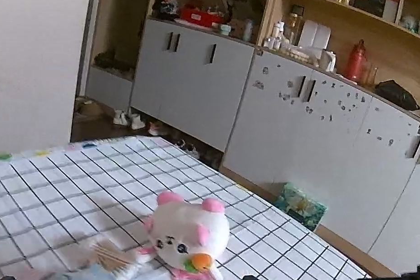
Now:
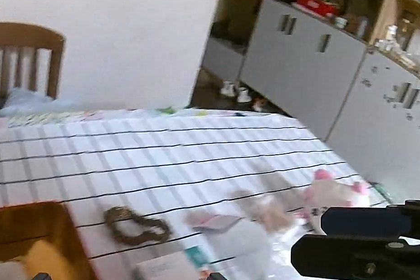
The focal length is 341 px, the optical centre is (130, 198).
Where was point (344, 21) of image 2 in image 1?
[229, 27]
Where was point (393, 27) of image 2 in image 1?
[280, 24]
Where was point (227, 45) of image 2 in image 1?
[114, 73]
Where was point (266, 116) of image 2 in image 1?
[122, 142]
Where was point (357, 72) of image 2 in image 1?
[248, 76]
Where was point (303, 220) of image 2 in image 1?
[147, 257]
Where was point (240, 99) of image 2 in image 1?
[134, 126]
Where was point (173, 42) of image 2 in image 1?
[42, 80]
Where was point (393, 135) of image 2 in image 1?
[294, 132]
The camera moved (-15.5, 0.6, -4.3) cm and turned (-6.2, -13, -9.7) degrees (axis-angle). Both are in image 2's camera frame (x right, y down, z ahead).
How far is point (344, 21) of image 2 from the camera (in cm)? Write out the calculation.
Match in image 1: (229, 27)
Lens distortion: too large to triangulate
Depth by eye: about 180.1 cm
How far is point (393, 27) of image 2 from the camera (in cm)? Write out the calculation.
Match in image 1: (280, 24)
Lens distortion: too large to triangulate
Depth by eye: about 154.8 cm
